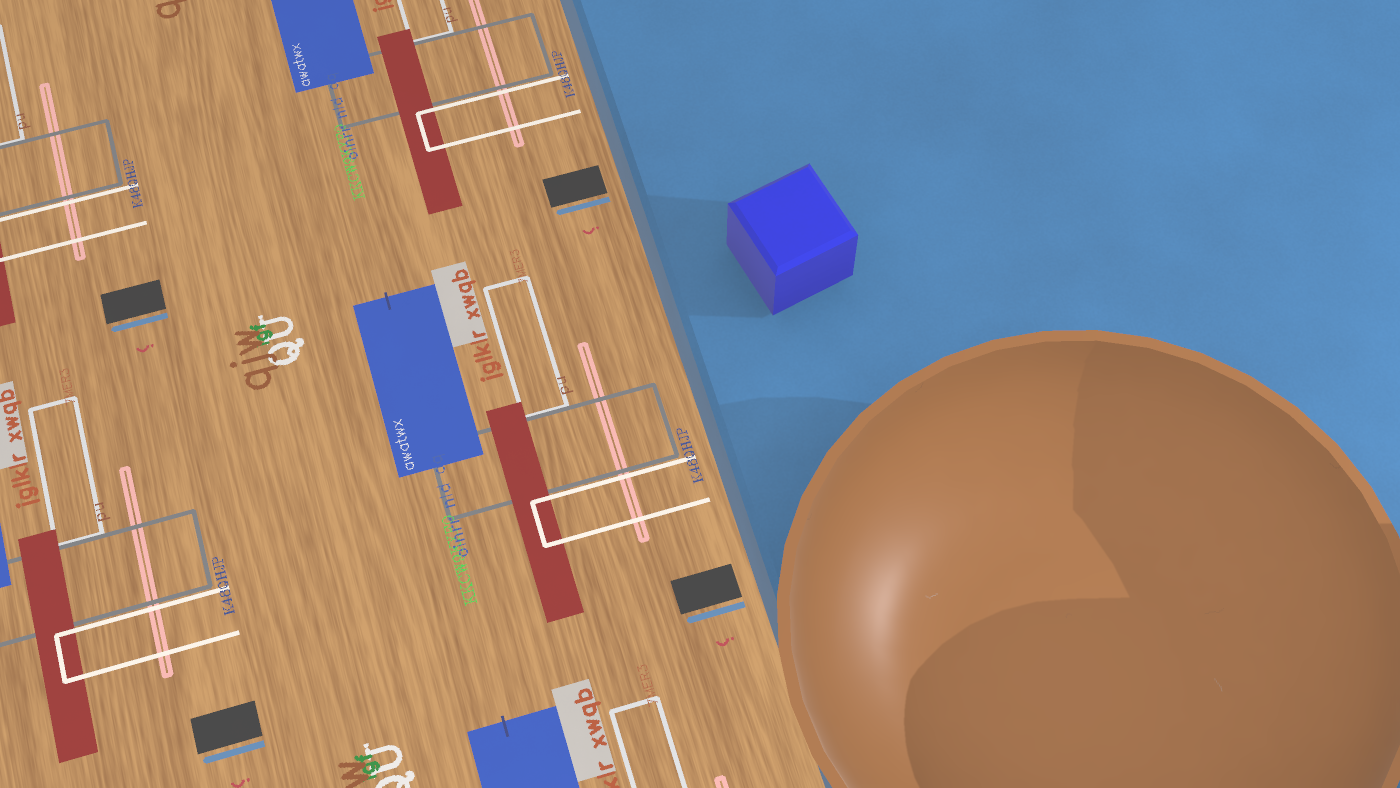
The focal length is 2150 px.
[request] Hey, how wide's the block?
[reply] 0.032 metres
